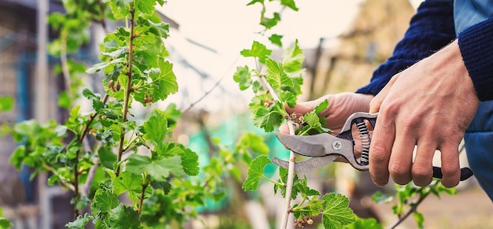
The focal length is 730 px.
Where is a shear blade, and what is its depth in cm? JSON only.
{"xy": [307, 163], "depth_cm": 74.6}
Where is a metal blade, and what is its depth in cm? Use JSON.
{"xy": [313, 144], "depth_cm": 73.8}
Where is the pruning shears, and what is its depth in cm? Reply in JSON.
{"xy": [339, 147], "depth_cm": 75.6}
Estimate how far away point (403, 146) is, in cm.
68.6
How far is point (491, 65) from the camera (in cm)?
68.4
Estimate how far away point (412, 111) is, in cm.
68.4
